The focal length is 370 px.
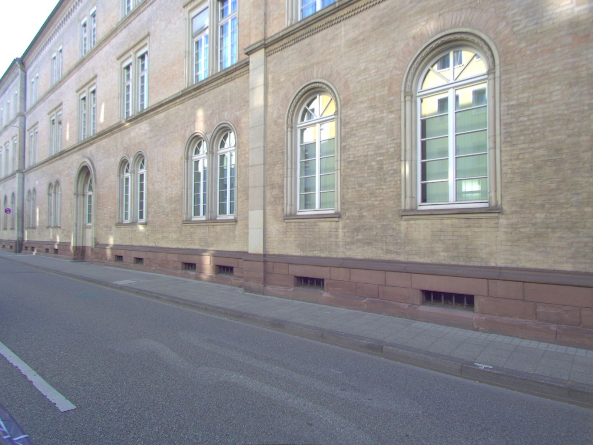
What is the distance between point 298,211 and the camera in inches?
332

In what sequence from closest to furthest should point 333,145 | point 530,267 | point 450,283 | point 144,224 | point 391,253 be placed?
point 530,267 < point 450,283 < point 391,253 < point 333,145 < point 144,224

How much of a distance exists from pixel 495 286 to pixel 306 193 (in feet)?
13.8

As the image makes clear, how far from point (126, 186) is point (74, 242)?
19.4ft

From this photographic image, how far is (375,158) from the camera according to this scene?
689 cm

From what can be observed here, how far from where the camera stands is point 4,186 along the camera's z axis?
30.4 meters

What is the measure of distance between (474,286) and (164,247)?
33.1ft

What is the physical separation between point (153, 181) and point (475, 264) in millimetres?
11175

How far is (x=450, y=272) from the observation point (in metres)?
5.96

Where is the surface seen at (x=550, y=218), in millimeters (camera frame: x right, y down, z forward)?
(3436, -51, 5126)

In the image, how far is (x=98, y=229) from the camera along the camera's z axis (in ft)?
55.4

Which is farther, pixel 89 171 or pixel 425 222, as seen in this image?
pixel 89 171

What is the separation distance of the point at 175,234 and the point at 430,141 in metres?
8.54

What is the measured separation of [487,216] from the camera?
5.63m

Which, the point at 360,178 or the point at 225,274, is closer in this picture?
the point at 360,178

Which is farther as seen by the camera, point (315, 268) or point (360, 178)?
point (315, 268)

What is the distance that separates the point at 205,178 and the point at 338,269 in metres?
5.62

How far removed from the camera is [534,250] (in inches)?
206

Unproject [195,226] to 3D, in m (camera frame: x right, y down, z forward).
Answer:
(-3.15, 0.12, 11.45)

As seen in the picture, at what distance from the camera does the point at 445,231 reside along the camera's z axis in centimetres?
603

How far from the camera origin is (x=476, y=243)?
18.9 feet

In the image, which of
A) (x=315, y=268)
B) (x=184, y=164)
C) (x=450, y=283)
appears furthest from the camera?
(x=184, y=164)

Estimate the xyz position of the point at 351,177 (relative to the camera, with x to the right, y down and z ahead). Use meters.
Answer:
(1.07, -0.87, 7.26)
